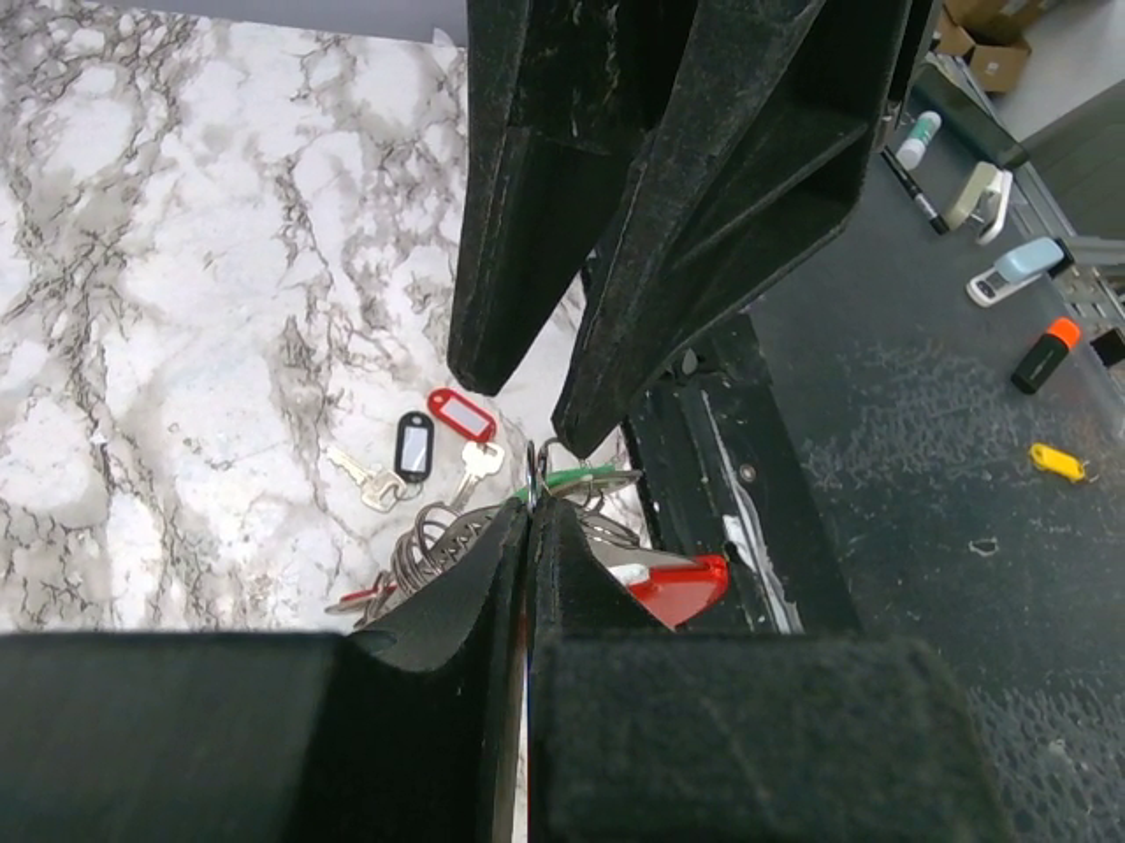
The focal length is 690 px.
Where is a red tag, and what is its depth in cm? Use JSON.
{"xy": [447, 404], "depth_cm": 44.0}
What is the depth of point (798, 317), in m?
0.567
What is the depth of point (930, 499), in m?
0.517
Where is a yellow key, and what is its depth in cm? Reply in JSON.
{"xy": [1048, 457], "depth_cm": 56.9}
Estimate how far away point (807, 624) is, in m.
0.439
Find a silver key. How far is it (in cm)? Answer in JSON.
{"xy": [380, 487], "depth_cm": 40.6}
